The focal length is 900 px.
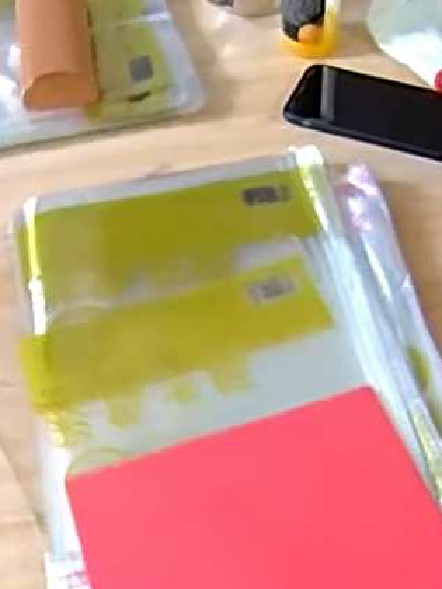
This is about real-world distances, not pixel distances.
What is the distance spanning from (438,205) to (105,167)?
10.65 inches

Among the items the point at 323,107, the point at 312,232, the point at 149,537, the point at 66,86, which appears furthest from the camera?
the point at 323,107

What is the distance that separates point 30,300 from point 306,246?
0.672 ft

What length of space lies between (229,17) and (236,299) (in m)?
0.347

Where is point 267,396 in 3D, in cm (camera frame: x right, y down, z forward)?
(3.1, 6.7, 59.2)

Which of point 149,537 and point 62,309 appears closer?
point 149,537

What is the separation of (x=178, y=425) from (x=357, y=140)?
29.6cm

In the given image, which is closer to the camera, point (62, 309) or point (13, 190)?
point (62, 309)

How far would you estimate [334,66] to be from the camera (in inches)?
32.69

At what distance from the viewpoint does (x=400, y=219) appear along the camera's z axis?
0.699 metres

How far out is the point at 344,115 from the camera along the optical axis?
0.877 m

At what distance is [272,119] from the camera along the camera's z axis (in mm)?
778

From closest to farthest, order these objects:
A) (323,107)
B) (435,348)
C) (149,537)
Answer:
1. (149,537)
2. (435,348)
3. (323,107)

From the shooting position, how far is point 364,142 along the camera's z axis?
0.747m

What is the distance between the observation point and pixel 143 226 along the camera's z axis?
27.18 inches

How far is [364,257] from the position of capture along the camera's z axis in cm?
65.4

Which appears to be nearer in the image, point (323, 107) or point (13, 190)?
point (13, 190)

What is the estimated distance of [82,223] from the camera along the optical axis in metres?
0.702

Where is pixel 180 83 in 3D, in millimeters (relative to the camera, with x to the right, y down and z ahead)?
(-34, -177, 781)

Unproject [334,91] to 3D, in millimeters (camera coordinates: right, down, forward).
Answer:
(108, -192, 876)

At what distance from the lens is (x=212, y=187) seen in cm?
71.6

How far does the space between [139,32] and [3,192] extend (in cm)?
21.1

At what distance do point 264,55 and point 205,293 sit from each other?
0.953 feet
